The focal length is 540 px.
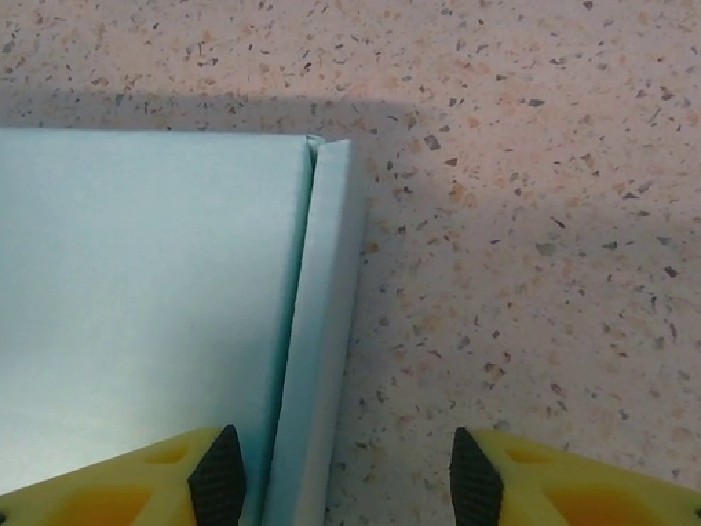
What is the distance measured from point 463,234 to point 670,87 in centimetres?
6.3

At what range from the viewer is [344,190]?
0.105m

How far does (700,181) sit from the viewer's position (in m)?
0.128

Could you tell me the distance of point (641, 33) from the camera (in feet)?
0.454

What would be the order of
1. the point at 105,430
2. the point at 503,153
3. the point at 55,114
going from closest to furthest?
the point at 105,430, the point at 503,153, the point at 55,114

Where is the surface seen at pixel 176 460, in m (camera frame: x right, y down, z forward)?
(-0.025, 0.029, 0.079)

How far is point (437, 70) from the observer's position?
5.82 inches

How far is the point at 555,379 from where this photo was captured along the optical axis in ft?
0.409

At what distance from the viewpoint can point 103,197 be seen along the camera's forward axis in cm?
11.1

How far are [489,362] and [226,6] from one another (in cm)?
13.3

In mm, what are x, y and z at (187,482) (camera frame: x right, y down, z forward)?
(-21, 29, 70)

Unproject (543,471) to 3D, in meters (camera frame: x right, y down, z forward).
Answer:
(0.026, 0.028, 0.073)

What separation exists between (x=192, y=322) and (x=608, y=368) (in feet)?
0.300

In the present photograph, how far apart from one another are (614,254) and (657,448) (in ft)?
0.143

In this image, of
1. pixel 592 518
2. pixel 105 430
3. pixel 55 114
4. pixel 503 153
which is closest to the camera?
pixel 592 518

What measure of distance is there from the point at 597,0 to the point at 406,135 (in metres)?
0.062

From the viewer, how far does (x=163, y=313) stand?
0.339 feet

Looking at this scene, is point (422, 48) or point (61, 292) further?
point (422, 48)

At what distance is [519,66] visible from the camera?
14.3 cm

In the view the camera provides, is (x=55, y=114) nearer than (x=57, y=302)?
No

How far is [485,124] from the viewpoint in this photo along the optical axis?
0.465 feet

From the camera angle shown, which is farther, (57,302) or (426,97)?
(426,97)

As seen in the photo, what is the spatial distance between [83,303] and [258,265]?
3.7 centimetres
